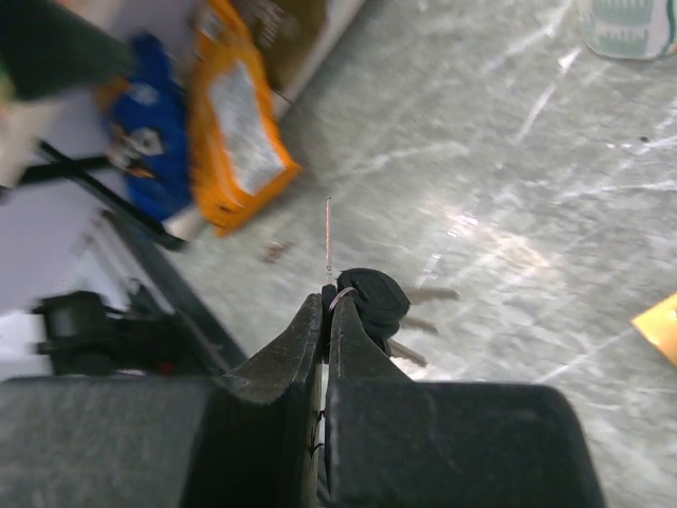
dist the key @ [371, 297] to the spot at pixel [148, 217]	49.4 centimetres
the key @ [371, 297] range from camera	15.9 centimetres
farther from lens, the spot at pixel [632, 32] or the spot at pixel [236, 129]	the spot at pixel [236, 129]
range to the spot at pixel [148, 217]	56.3 centimetres
real distance the spot at pixel [114, 239] to the spot at pixel [116, 121]	20.6 centimetres
the spot at pixel [35, 101] distance from lens	22.6 centimetres
